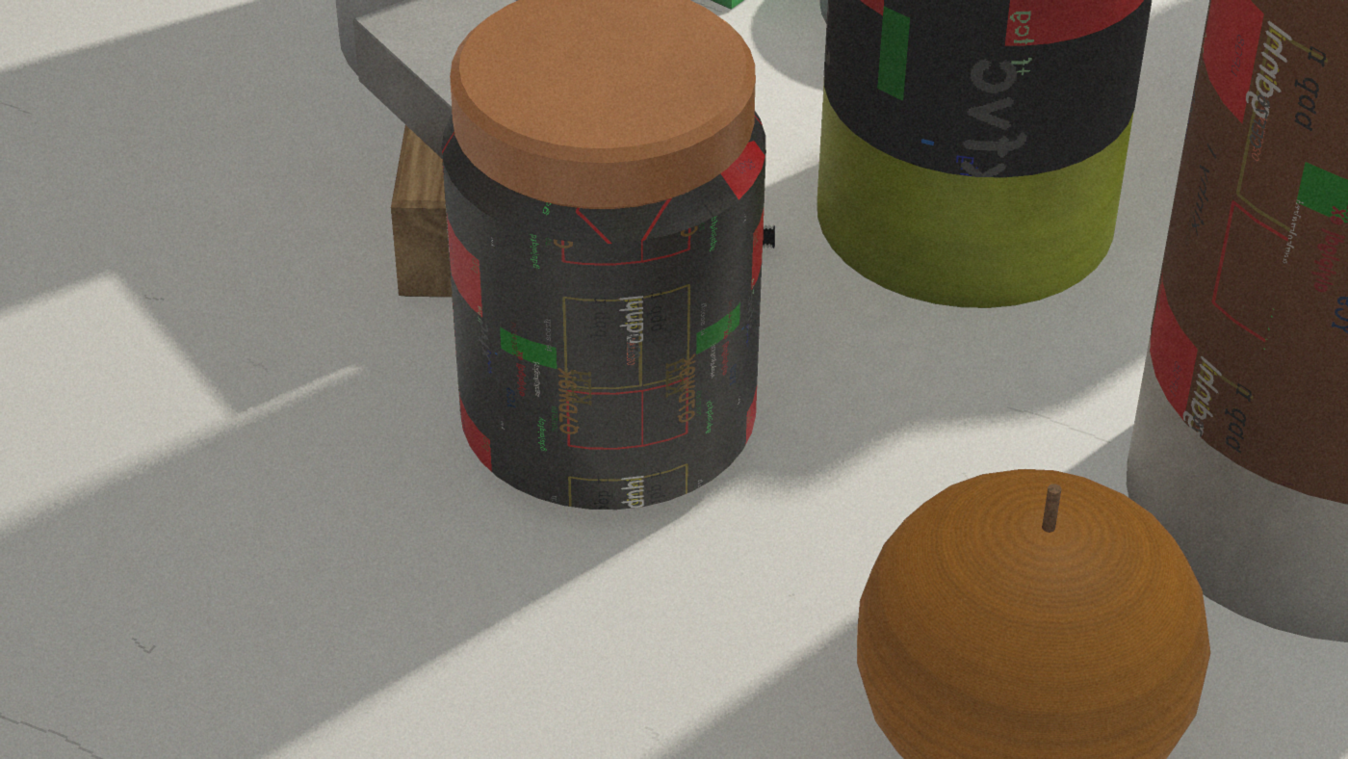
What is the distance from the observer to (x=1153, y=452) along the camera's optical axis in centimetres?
53.0

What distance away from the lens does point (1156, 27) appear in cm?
69.2

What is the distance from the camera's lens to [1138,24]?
0.567 metres

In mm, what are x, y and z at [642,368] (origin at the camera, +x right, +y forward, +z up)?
(-7, 514, 2)

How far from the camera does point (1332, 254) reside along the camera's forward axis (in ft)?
1.506

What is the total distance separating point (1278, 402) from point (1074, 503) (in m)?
0.053

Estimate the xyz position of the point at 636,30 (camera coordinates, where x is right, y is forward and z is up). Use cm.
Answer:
(-0.8, 51.1, 7.2)

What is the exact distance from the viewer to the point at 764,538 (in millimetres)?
543

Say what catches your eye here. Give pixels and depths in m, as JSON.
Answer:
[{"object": "jar", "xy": [605, 247], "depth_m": 0.491}]

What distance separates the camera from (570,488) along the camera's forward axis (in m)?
0.537

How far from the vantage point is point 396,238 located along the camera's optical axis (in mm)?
589

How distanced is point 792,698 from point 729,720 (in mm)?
15

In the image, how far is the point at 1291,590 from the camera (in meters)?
0.515

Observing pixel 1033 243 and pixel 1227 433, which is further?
pixel 1033 243

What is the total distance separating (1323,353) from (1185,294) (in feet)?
0.116

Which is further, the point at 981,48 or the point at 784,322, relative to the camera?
the point at 784,322

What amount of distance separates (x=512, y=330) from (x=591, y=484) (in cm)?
4.3

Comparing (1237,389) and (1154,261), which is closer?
(1237,389)
